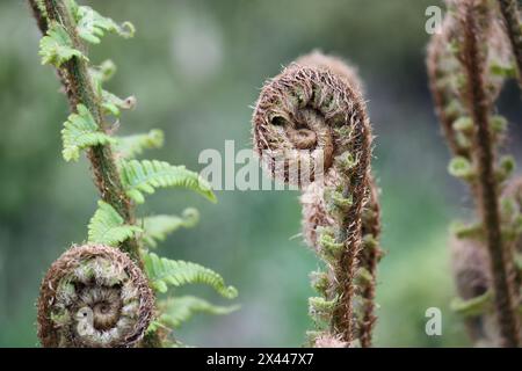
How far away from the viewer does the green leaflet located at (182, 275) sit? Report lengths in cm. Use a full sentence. From the viewpoint of this photo, the green leaflet located at (182, 275) is 43.5cm away.
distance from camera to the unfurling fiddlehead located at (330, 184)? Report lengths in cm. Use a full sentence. Along the camera's viewing axis, the unfurling fiddlehead located at (330, 184) is 40.2cm out.
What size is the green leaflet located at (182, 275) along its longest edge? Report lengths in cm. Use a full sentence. A ruler laid along the green leaflet located at (182, 275) would read about 3.0cm.
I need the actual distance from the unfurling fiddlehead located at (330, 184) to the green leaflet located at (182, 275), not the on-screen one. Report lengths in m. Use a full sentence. distance from the unfurling fiddlehead located at (330, 184) to the green leaflet located at (182, 275) is roughly 0.063m
